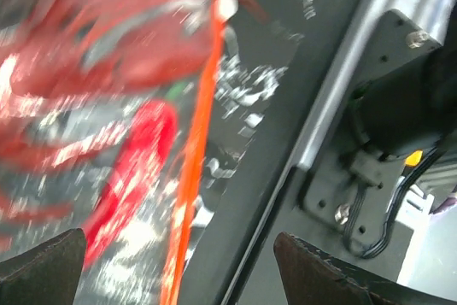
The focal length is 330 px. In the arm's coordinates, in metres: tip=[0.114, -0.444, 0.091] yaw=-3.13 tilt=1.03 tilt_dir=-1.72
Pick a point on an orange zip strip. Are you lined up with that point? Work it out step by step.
Orange zip strip: at (188, 188)
Where the gripper would land, going straight down: (152, 244)
Offset right in the picture ≈ 0.023 m
Offset up in the picture ≈ 0.039 m
Picture right, in the arm's axes = (cos(yaw), sin(yaw)) = (cos(-3.13), sin(-3.13)) = (-1.000, -0.012)
Picture up, in the arm's axes = (-sin(yaw), cos(yaw)) = (0.012, -1.000)
Move = offset right × picture right + offset up × picture up = 0.023 × (-1.000, -0.012) + 0.039 × (0.012, -1.000) = (-0.023, -0.039) m
New position = tip + move = (0.114, -0.444) + (-0.023, -0.039) = (0.091, -0.483) m
Distance to move = √((-0.023)² + (-0.039)²) = 0.045 m
Lined up (within 0.02 m)? 0.045 ≥ 0.02, so no
